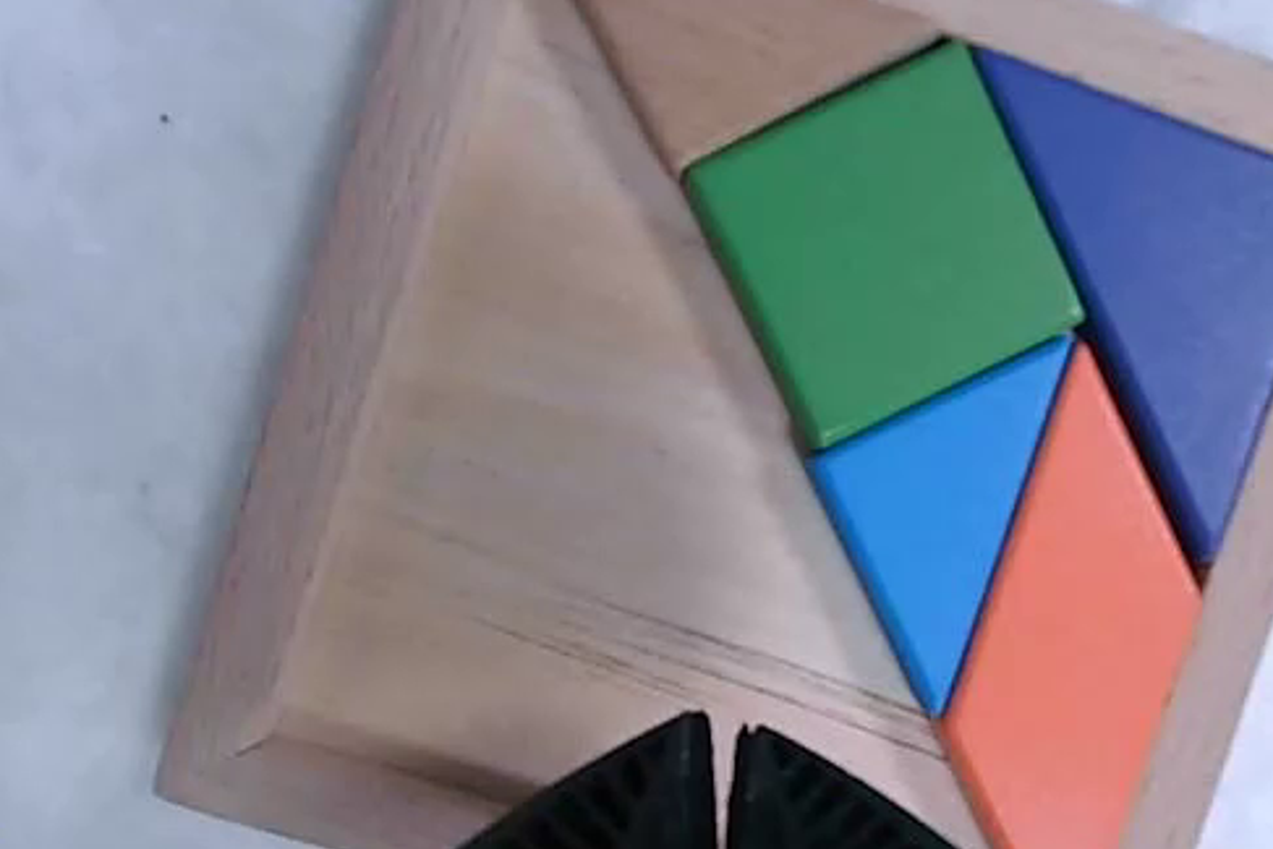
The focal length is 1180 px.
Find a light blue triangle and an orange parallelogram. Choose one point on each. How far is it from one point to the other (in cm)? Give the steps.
Light blue triangle: pixel (947, 508), depth ≈ 13.5 cm
Orange parallelogram: pixel (1080, 651), depth ≈ 13.8 cm
Gap across the image ≈ 2.3 cm
Depth gap = 13.8 - 13.5 = 0.3 cm
Distance = √(gap across the image² + depth gap²) = √(2.3² + 0.3²) = 2.3 cm
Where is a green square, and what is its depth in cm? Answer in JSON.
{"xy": [887, 233], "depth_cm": 13.3}
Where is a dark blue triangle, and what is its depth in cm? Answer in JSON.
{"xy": [1185, 233], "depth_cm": 13.6}
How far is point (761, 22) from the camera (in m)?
0.132
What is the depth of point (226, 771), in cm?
13.6
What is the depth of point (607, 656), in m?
0.141
